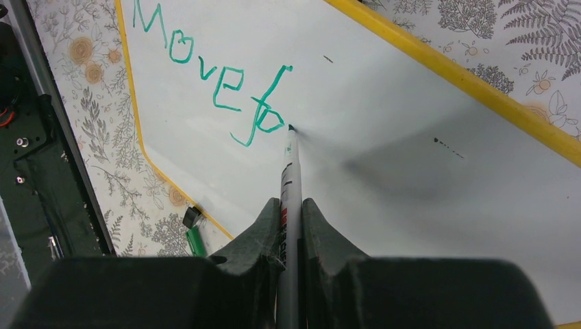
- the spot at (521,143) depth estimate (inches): 4.5
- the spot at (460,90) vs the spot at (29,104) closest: spot at (460,90)
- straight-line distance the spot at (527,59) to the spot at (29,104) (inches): 25.2
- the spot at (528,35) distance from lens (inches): 12.5
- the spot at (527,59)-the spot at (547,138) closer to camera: spot at (547,138)
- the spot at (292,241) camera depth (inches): 4.3
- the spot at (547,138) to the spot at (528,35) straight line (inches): 11.7
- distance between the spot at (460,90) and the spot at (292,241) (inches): 3.5
